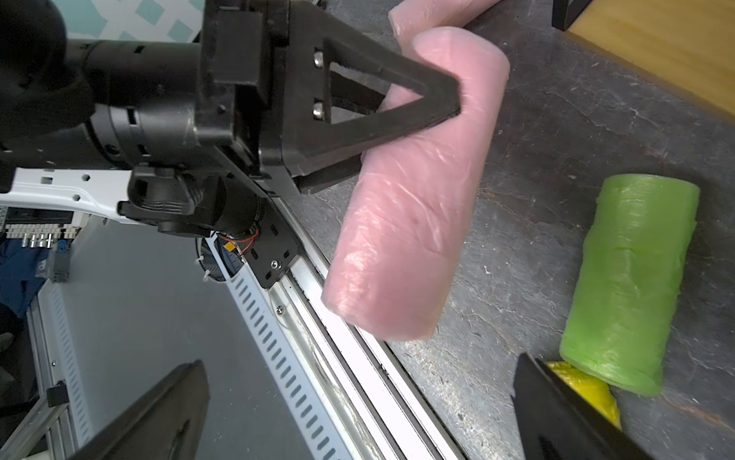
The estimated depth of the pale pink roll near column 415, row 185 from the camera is 144 mm.
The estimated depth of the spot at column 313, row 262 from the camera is 381 mm.
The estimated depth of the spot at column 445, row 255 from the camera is 147 mm.
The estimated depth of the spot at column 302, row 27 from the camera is 126 mm.
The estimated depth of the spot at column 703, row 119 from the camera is 252 mm.
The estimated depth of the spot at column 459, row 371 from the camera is 301 mm.
